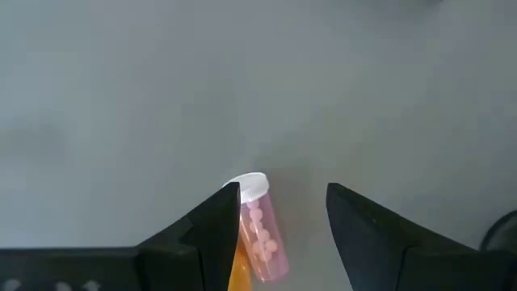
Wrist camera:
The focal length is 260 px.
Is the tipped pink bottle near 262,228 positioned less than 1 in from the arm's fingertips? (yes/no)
No.
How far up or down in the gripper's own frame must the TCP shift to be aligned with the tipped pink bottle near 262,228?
1.7 in down.
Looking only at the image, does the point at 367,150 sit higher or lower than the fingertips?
Higher.
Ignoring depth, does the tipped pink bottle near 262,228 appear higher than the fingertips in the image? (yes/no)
No.
